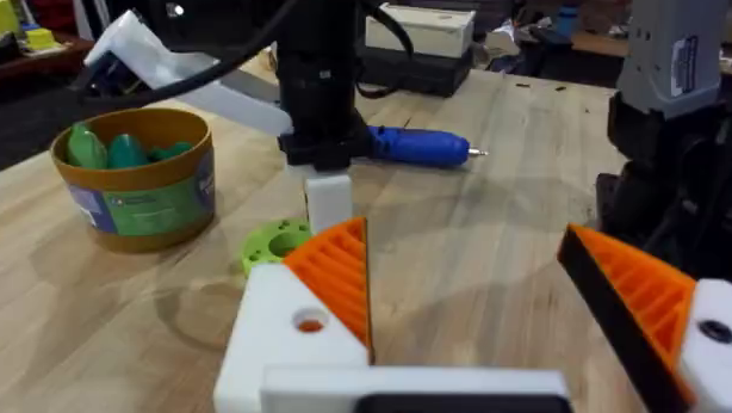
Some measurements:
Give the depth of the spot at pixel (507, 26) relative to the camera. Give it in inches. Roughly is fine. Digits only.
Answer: 62
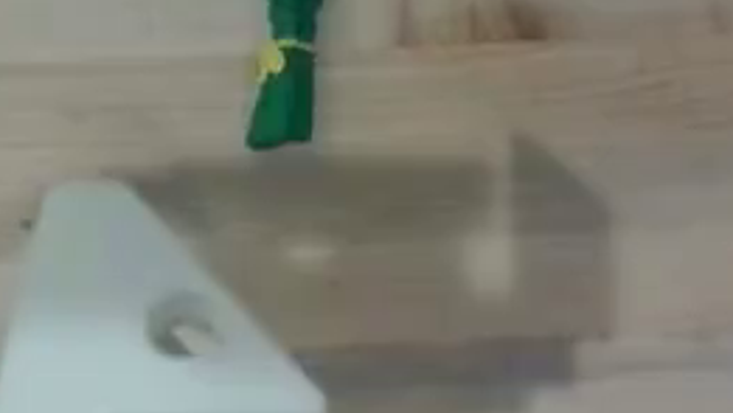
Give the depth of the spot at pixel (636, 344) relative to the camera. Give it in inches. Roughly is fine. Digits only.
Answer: 19
